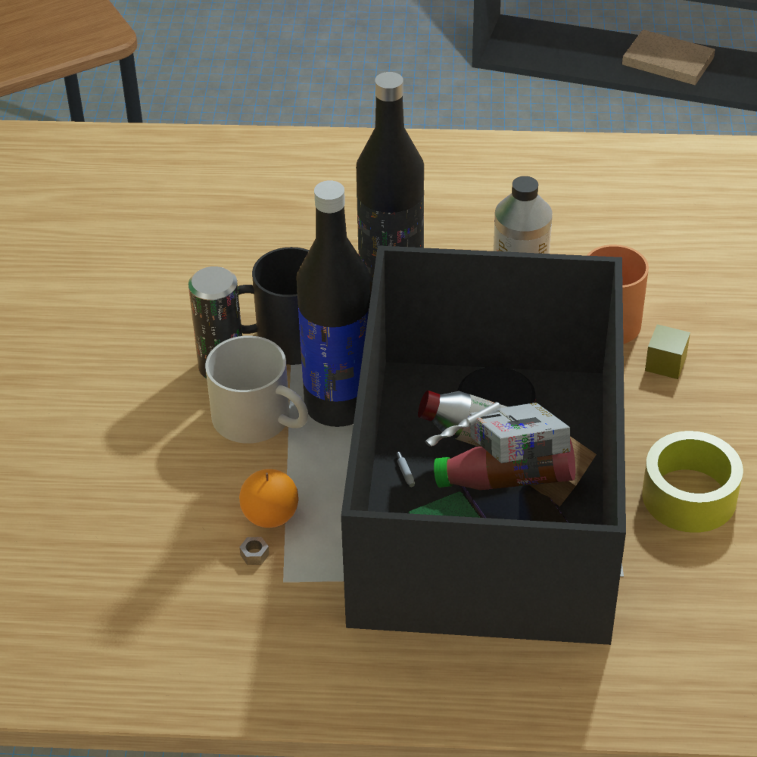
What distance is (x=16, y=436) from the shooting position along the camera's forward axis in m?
1.91

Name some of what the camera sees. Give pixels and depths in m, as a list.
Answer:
- bottle [389, 179]: 1.910 m
- box [521, 433]: 1.701 m

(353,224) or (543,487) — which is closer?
(543,487)

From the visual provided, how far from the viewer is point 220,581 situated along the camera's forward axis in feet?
5.79

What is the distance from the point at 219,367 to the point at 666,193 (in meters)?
0.64

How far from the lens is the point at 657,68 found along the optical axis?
12.596 feet

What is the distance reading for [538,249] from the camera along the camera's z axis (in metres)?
2.02

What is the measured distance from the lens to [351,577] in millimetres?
1665

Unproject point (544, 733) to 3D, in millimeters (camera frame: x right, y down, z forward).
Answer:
(155, 332, 1633)

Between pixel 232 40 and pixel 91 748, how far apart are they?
259.6cm

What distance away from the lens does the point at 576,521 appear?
71.29 inches

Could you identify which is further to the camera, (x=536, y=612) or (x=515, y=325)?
(x=515, y=325)

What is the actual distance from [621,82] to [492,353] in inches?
79.33

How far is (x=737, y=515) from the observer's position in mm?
1818

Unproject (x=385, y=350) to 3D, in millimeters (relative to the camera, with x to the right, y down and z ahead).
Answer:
(8, -32, 1967)

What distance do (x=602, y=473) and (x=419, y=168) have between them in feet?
1.28

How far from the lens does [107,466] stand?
1.88m

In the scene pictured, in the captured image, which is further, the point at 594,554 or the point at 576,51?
the point at 576,51
